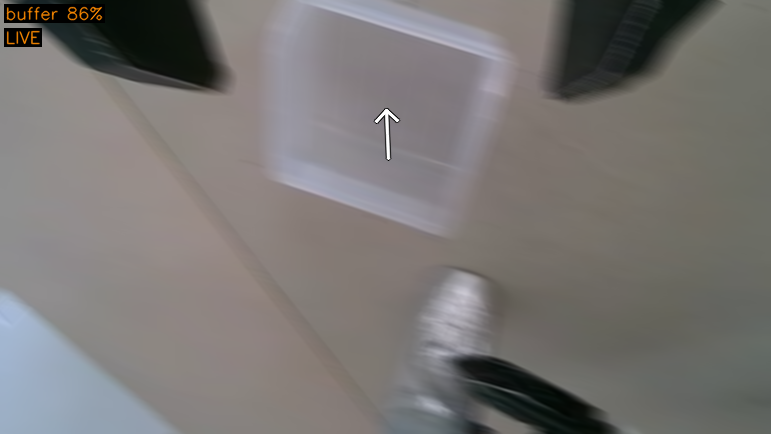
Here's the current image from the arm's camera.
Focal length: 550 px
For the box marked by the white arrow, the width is 4.5 inches.
